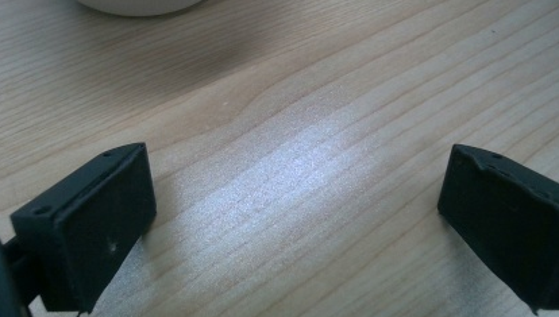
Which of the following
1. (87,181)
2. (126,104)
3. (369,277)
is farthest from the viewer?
(126,104)

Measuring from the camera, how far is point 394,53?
123mm

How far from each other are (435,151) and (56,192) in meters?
0.113

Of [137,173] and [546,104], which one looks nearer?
[137,173]

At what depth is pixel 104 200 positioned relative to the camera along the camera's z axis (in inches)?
2.57

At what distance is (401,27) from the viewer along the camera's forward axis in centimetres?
12.9

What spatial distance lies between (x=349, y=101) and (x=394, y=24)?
47mm

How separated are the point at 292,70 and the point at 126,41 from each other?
7.1 centimetres

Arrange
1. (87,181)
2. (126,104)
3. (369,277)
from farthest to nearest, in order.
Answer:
1. (126,104)
2. (369,277)
3. (87,181)

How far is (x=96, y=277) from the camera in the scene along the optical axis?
0.063 meters

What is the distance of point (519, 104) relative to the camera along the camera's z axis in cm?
11.4

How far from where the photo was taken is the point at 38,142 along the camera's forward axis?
4.09 inches

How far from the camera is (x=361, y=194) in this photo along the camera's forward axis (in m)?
0.099

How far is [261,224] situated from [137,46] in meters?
0.091

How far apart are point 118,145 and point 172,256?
0.045m

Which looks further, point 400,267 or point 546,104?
point 546,104

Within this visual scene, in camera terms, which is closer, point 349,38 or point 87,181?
point 87,181

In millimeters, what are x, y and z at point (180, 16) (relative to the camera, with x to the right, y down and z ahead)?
(-44, -63, 129)

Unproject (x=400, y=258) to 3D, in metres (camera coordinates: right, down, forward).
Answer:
(0.038, 0.031, 0.091)

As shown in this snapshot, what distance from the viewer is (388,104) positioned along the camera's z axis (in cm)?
11.3

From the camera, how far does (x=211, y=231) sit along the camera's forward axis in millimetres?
93

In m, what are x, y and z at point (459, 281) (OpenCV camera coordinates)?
(0.055, 0.038, 0.089)

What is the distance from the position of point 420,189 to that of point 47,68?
0.150m
